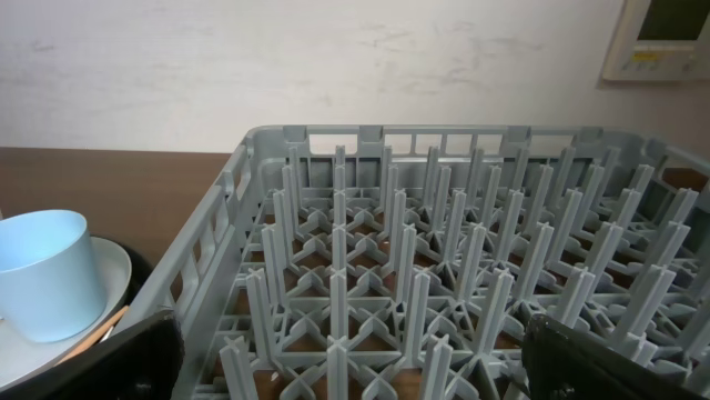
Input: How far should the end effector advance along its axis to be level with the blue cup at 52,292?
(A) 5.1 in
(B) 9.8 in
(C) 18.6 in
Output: (A)
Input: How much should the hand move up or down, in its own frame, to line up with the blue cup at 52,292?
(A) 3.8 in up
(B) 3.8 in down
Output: (B)
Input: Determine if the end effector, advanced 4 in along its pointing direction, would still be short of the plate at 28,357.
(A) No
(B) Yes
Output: (B)
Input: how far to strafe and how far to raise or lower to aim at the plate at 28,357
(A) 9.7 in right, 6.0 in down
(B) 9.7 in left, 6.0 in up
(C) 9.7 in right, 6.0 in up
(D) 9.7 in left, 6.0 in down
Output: (D)
